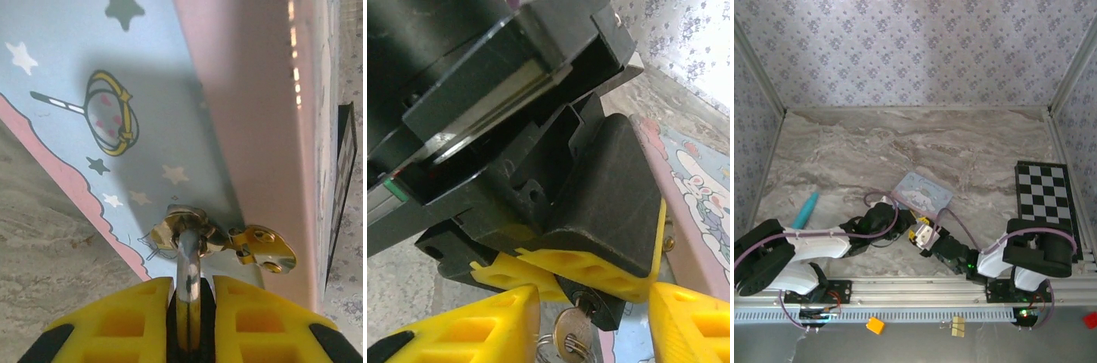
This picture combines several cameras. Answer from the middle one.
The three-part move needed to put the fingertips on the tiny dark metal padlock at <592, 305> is 1 mm left, 7 mm down and 4 mm forward.
